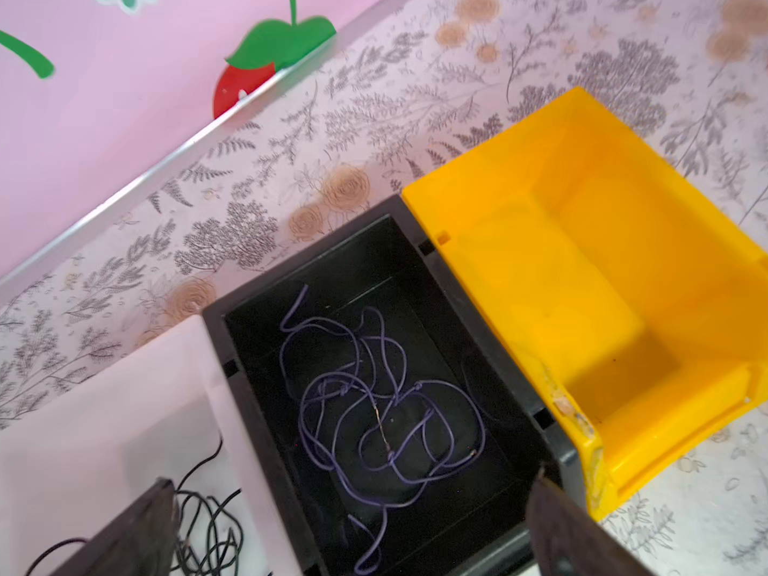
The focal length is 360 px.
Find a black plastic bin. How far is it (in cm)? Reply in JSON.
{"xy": [433, 541], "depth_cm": 19.8}
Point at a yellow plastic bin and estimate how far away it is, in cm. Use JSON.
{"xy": [634, 302], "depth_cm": 21.8}
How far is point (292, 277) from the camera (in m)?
0.186
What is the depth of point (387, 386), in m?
0.227
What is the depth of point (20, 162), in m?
0.249
